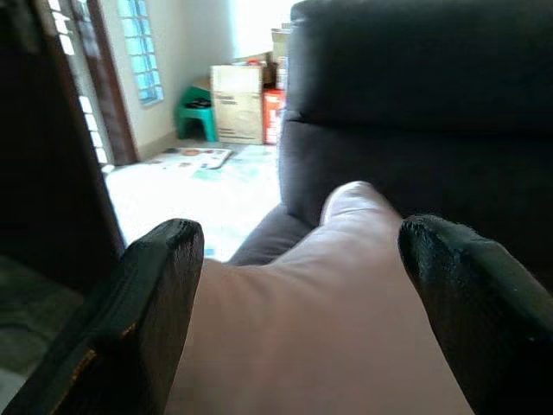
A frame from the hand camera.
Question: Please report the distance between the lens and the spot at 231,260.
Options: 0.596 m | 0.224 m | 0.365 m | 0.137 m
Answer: 0.596 m

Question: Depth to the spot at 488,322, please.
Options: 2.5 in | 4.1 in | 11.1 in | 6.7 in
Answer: 2.5 in

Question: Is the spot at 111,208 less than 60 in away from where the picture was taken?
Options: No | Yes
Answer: Yes

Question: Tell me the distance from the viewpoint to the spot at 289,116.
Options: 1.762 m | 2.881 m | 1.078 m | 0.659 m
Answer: 0.659 m

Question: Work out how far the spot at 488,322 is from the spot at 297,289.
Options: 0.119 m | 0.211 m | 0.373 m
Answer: 0.211 m

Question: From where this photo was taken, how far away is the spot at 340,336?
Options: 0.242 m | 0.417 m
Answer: 0.242 m

